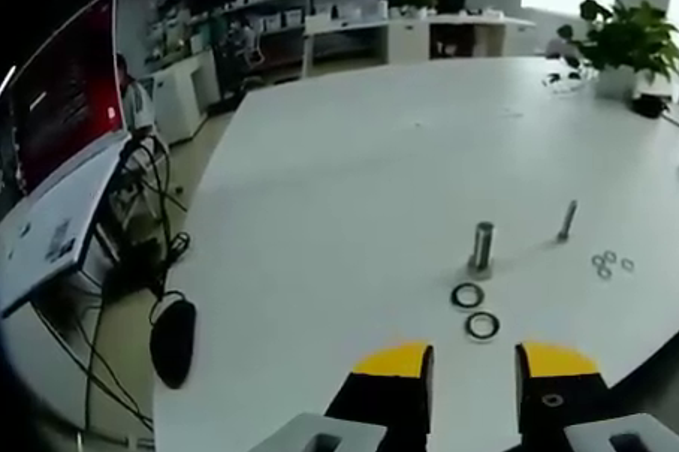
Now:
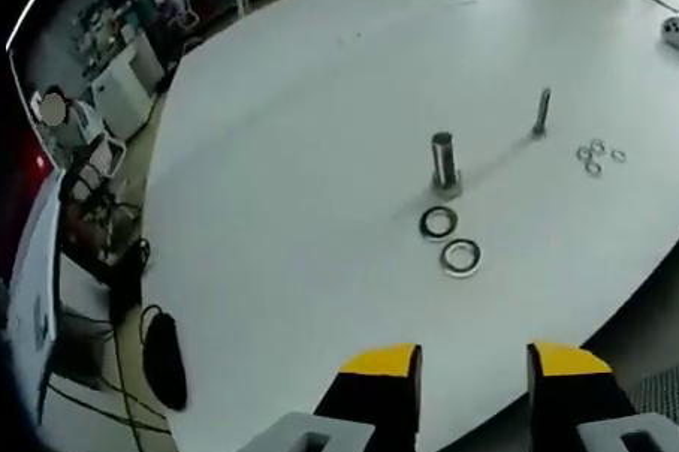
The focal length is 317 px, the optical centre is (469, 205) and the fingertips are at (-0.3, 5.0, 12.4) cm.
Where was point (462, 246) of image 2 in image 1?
[484, 318]
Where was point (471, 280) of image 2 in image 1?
[488, 346]
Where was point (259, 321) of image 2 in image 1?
[283, 335]
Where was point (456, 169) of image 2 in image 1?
[490, 256]
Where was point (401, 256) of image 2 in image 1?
[429, 317]
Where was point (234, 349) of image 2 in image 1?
[249, 351]
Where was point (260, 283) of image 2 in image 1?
[292, 307]
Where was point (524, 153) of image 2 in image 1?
[548, 252]
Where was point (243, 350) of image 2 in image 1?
[258, 354]
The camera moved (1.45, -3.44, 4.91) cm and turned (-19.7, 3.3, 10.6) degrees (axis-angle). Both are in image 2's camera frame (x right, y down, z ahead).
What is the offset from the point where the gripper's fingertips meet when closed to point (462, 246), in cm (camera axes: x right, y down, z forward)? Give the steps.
Same point in image 1: (484, 318)
Lens distortion: too large to triangulate
Estimated depth ≈ 28.2 cm
Right of the camera = (x - centre x) * depth / focal length = (462 - 469) * 28.2 / 317 = -0.6 cm
Down from the camera = (y - centre y) * depth / focal length = (246 - 205) * 28.2 / 317 = 3.6 cm
Offset = (right, down, depth) - fingertips = (-0.6, 3.6, 28.2) - (-0.3, 5.0, 12.4) = (-0.3, -1.4, 15.8) cm
Would the fingertips close on that exact spot? no
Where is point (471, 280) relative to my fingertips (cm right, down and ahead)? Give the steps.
Same point in image 1: (488, 346)
Lens distortion: too large to triangulate
Estimated depth ≈ 26.5 cm
Right of the camera = (x - centre x) * depth / focal length = (471 - 469) * 26.5 / 317 = 0.2 cm
Down from the camera = (y - centre y) * depth / focal length = (280 - 205) * 26.5 / 317 = 6.3 cm
Offset = (right, down, depth) - fingertips = (0.2, 6.3, 26.5) - (-0.3, 5.0, 12.4) = (0.5, 1.3, 14.1) cm
Would the fingertips close on that exact spot? no
